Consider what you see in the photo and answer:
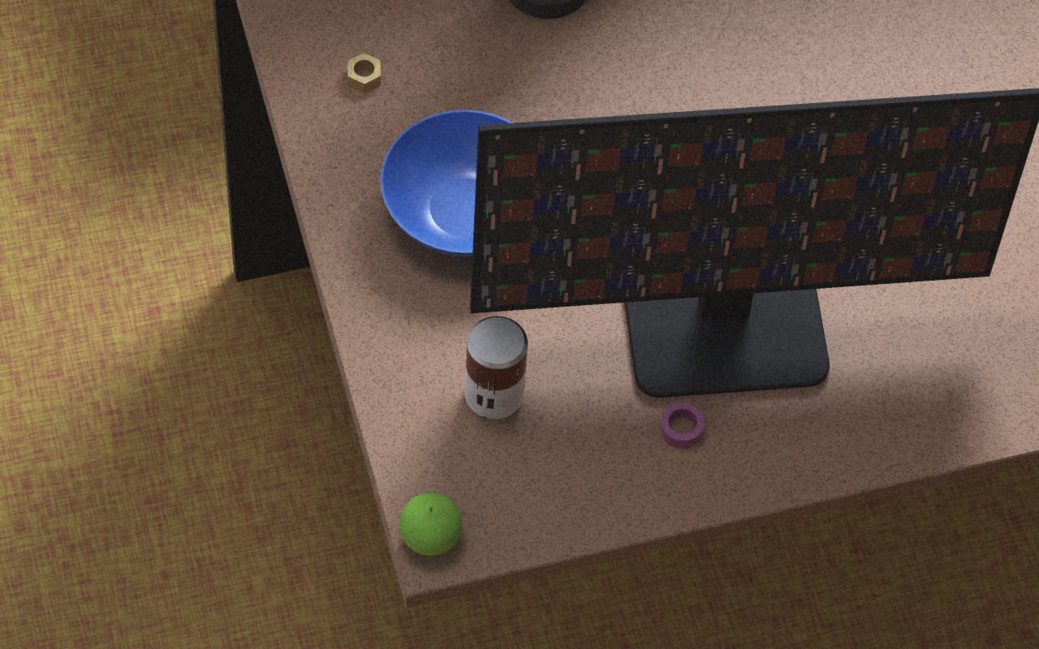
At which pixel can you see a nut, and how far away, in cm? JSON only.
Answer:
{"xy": [367, 65], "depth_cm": 376.1}

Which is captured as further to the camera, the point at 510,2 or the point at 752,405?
the point at 510,2

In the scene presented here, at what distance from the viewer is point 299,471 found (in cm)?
444.2

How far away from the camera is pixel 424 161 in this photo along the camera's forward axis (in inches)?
145.00

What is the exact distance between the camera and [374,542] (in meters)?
4.391

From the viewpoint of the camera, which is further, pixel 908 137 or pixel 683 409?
pixel 683 409

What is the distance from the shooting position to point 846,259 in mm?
3496

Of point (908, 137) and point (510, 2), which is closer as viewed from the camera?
point (908, 137)

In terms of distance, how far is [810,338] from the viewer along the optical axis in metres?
3.593

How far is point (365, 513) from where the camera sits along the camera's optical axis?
14.478ft

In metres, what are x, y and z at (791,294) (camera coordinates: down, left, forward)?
(-0.035, -0.309, 3.622)

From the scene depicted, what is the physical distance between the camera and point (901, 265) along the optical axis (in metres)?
3.520

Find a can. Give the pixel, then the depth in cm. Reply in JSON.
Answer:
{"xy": [495, 367], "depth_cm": 343.4}

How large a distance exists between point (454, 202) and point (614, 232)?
333 millimetres

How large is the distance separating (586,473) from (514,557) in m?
0.131

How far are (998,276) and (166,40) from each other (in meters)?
1.620

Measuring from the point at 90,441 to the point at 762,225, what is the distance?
137.4 centimetres

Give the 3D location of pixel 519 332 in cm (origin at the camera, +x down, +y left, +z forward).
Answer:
(0.8, 0.0, 345.4)

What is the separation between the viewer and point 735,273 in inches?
137.71
